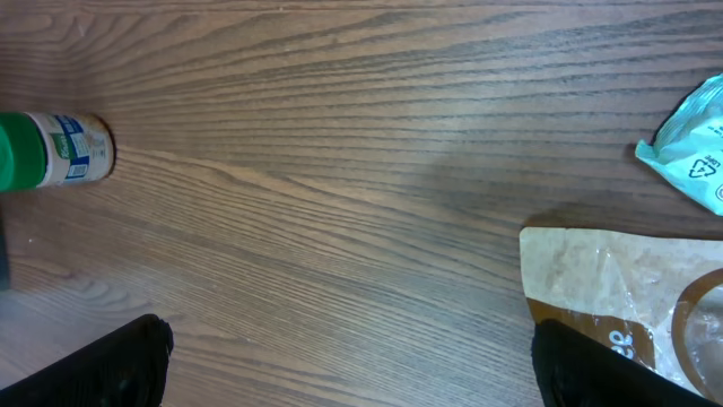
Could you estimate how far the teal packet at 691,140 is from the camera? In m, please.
Roughly 0.173 metres.
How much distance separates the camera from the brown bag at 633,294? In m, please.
Roughly 0.184 metres.
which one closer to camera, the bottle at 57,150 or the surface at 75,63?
The bottle at 57,150.
